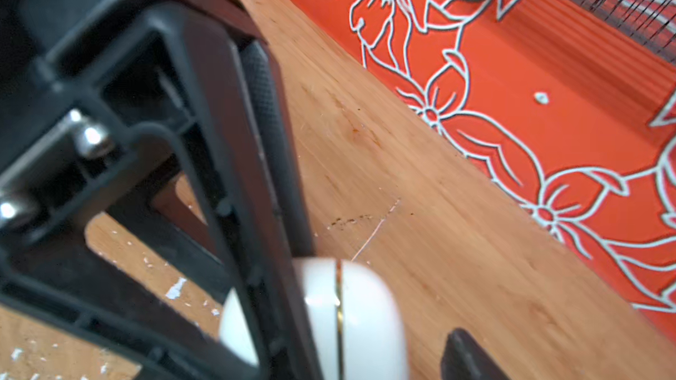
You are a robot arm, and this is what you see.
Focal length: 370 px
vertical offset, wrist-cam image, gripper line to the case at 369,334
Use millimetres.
12 millimetres up in the tool frame.

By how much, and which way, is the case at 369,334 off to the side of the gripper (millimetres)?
Roughly 12 millimetres right.

